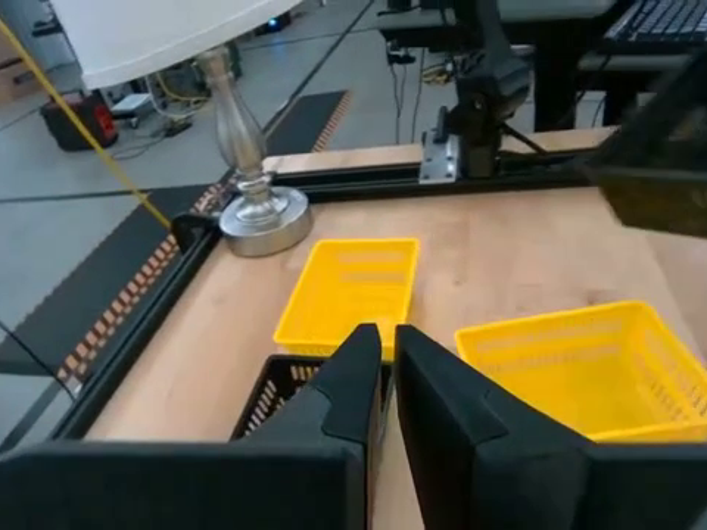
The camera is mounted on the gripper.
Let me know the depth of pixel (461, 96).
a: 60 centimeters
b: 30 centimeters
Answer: a
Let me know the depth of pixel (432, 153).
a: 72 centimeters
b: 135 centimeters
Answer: a
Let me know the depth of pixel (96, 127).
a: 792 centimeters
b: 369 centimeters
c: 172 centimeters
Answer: b
